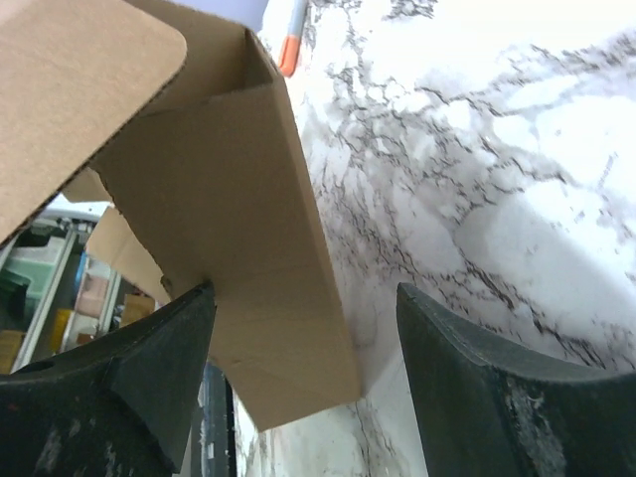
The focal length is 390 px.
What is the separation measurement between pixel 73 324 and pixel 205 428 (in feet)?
7.845

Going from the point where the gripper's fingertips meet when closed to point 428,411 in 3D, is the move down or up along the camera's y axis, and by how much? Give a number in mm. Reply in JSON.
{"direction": "down", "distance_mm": 27}

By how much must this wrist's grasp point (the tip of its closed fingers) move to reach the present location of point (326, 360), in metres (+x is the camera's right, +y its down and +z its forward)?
(0.008, 0.038, 0.040)

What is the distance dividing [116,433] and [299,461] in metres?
0.219

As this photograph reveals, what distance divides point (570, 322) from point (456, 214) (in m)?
0.072

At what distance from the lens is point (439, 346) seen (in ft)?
0.308

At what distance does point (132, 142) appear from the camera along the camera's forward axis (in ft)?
0.361

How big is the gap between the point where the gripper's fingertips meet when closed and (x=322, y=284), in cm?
1.2

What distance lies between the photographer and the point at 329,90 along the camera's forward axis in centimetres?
35.6

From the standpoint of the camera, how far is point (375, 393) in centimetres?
21.1

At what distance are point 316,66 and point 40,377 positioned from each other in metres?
0.393

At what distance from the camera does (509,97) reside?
0.174 meters

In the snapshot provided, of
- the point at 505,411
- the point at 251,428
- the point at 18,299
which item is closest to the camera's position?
the point at 505,411

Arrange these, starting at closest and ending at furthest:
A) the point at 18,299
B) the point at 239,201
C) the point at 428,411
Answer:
1. the point at 428,411
2. the point at 239,201
3. the point at 18,299

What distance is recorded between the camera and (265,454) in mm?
308

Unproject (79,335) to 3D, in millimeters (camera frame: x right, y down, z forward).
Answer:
(-1483, 578, 2370)

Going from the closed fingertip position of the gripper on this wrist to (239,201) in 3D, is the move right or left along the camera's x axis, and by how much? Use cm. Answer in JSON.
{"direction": "left", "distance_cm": 2.1}

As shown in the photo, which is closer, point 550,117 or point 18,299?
point 550,117

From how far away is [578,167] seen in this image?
14.0 cm

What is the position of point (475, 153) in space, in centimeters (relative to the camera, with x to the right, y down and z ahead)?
(7.4, -4.2, 18.5)

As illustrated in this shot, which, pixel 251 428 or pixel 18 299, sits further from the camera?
pixel 18 299

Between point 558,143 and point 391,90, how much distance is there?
13.9 centimetres

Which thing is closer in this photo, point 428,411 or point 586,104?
point 428,411

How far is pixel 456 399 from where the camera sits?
83mm

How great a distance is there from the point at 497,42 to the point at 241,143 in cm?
14.7

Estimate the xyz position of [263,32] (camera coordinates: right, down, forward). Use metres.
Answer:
(-0.098, -0.358, 0.663)

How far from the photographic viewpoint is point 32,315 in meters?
2.324
